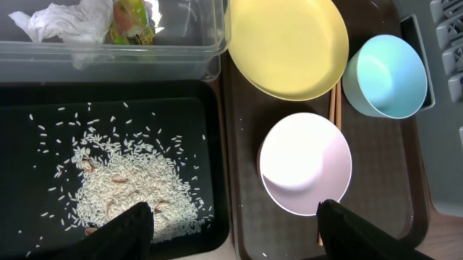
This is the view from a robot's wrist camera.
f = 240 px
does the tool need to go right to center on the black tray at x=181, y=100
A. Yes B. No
B. No
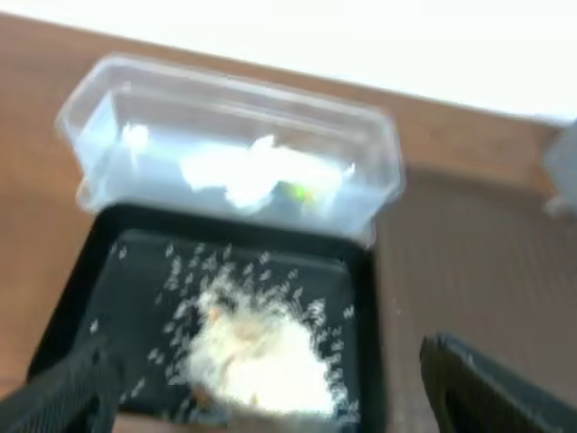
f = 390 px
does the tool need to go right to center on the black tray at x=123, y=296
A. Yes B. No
B. No
